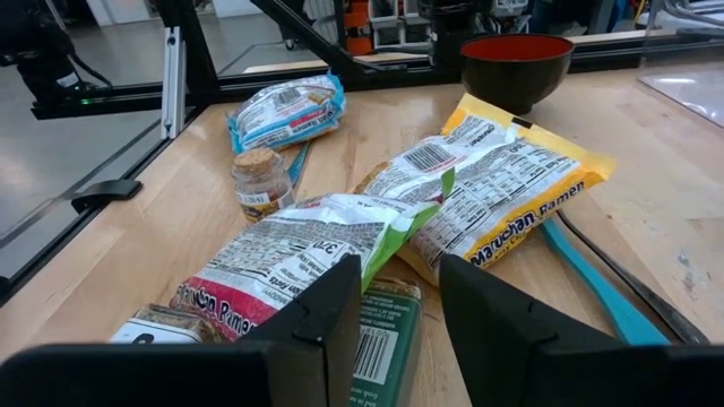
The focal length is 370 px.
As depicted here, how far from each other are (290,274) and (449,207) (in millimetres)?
106

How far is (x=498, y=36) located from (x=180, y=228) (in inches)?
16.20

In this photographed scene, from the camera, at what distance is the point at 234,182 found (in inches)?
10.43

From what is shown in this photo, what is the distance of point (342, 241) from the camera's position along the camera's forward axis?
0.525ft

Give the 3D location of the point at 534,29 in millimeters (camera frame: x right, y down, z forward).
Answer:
(927, -957, 1973)

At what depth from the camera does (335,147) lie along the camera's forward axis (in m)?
0.388

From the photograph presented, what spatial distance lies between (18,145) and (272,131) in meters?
3.519

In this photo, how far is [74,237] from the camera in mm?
306

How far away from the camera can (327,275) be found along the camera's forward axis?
89mm

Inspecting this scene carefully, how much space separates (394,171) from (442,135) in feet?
0.238

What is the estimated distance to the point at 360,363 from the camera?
0.142 meters

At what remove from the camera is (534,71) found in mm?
354

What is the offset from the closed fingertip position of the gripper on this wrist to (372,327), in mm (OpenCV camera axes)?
(-7, 33, 45)

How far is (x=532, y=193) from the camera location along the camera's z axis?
219 mm

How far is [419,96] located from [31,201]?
2.541 m

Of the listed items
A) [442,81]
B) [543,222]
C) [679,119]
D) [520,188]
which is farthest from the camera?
[442,81]

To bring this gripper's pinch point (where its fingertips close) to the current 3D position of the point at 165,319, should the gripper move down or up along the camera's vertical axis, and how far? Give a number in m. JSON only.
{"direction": "down", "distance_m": 0.035}

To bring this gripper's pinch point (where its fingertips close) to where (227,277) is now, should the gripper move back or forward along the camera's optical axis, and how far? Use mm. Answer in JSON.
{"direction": "forward", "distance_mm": 56}

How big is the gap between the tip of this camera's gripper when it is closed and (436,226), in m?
0.107

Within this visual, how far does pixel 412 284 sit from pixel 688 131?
341mm

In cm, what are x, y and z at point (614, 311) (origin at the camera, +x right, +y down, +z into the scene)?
(13.0, 5.5, 18.7)

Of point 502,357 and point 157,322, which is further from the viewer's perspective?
point 157,322

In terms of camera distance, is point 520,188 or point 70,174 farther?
point 70,174

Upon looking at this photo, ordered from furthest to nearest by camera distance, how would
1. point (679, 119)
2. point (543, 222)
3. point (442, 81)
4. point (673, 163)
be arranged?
point (442, 81)
point (679, 119)
point (673, 163)
point (543, 222)

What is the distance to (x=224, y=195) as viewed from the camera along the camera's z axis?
1.103 ft

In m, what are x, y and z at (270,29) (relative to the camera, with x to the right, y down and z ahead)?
(-1.132, -2.136, 4.417)

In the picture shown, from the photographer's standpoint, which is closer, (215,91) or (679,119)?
(679,119)
